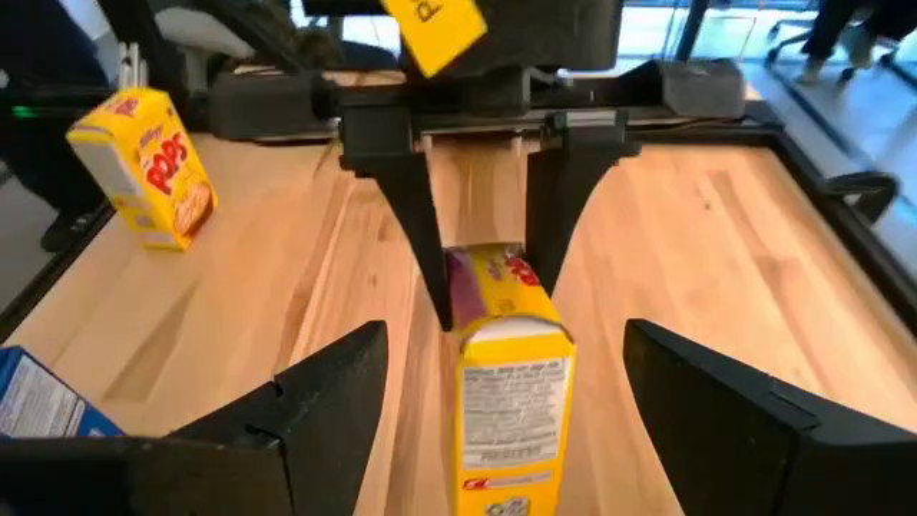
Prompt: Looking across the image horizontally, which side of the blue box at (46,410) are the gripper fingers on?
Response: right

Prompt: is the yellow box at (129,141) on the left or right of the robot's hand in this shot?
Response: left

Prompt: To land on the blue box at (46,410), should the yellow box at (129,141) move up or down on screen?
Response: down

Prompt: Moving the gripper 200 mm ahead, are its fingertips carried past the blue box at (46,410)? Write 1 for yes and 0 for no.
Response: 1

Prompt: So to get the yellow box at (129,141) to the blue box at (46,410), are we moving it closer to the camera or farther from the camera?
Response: closer

